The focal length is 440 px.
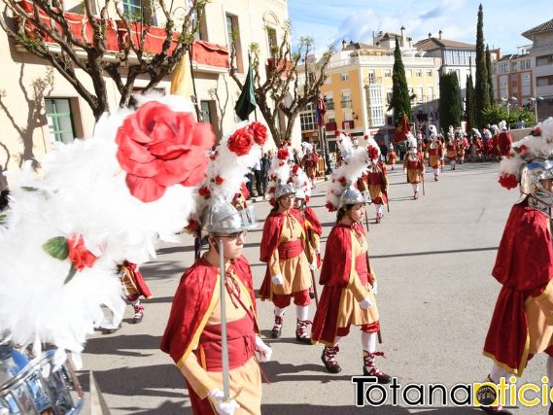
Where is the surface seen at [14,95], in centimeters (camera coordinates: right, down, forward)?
(-724, -309, 1213)

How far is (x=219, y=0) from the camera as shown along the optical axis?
19.5m

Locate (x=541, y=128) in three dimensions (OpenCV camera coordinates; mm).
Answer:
(2498, -741, 4061)

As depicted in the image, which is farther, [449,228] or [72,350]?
[449,228]

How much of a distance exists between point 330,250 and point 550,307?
6.25 feet

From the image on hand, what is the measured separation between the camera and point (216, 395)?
242cm

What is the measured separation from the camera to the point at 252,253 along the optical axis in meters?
9.91

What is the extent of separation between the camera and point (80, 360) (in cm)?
160

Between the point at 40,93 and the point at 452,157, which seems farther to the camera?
the point at 452,157

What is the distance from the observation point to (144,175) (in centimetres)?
135

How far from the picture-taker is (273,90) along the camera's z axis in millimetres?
20692

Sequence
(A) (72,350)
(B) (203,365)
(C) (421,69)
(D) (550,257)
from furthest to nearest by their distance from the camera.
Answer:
1. (C) (421,69)
2. (D) (550,257)
3. (B) (203,365)
4. (A) (72,350)

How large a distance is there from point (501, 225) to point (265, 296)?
23.1 feet

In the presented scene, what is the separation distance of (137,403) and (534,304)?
3.75 metres

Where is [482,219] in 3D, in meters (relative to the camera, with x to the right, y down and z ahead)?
(5.28, 0.30, 11.07)

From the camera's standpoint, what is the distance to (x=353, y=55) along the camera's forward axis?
2162 inches

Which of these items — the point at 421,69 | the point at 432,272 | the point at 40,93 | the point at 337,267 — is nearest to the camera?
the point at 337,267

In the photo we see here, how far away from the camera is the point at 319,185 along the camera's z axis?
2269 centimetres

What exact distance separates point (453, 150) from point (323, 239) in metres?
16.3

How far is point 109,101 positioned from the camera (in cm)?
1468

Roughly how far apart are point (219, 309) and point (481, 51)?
129ft

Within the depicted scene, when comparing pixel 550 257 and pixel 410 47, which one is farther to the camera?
pixel 410 47

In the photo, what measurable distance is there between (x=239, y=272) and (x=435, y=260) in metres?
5.95
